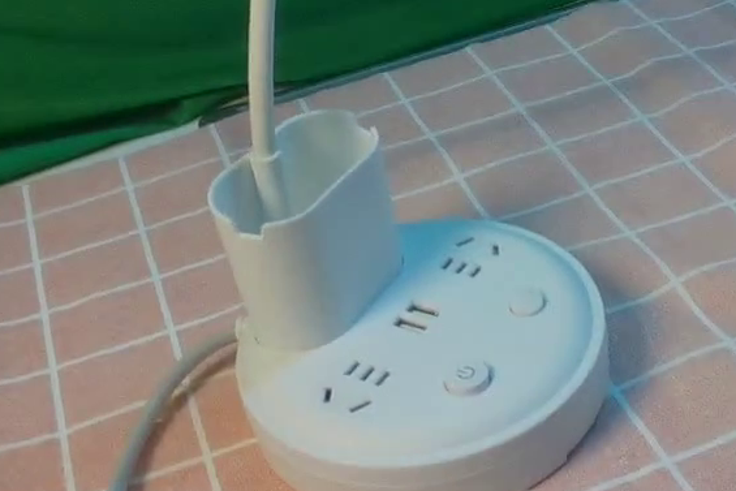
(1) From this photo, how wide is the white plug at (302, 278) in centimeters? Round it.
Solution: 7
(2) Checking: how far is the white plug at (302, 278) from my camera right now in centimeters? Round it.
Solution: 41
